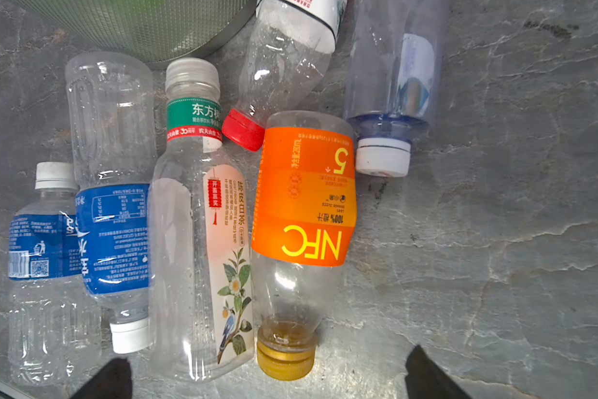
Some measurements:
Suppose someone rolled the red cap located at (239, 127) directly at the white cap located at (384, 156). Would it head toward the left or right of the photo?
right
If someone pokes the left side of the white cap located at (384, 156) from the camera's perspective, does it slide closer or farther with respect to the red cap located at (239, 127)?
farther
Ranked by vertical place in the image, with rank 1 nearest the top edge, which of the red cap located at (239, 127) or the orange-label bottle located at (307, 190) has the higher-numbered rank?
the orange-label bottle
